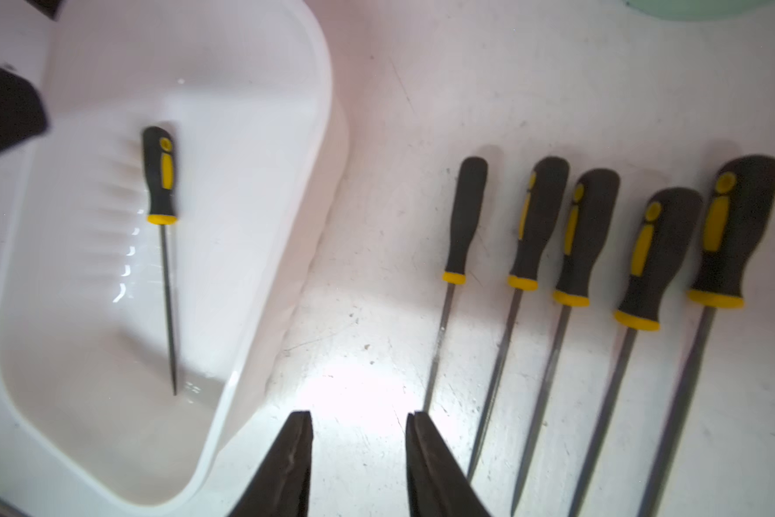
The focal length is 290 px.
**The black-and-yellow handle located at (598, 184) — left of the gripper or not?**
No

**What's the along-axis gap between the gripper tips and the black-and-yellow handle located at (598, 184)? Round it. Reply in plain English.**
Around 0.08 m forward.

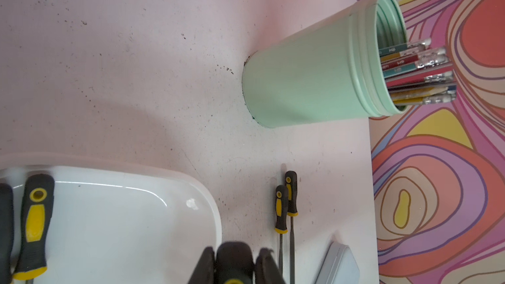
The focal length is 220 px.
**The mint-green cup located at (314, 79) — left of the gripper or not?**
No

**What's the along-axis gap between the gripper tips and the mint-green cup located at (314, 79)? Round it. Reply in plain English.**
Around 0.15 m forward.

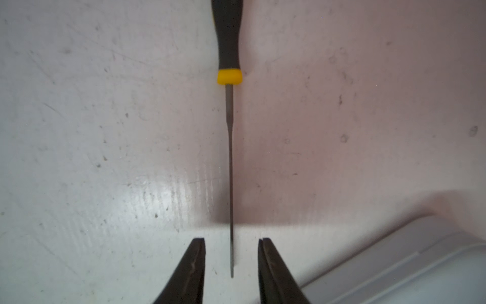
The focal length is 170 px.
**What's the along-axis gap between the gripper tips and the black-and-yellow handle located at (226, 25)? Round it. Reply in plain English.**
Around 0.03 m forward.

